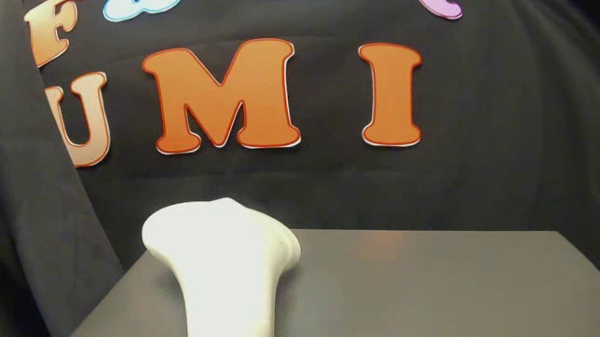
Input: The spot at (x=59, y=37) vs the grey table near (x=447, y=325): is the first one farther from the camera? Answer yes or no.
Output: yes
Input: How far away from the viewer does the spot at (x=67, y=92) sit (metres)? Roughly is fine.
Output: Approximately 0.65 m.
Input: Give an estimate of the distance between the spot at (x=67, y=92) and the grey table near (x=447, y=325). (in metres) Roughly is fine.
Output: That's roughly 0.97 m.
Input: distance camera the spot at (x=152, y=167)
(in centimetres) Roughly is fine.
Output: 73 cm from the camera.
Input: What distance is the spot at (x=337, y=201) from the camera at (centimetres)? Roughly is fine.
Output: About 81 cm.
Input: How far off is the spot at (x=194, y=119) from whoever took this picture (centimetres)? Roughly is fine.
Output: Roughly 72 cm.
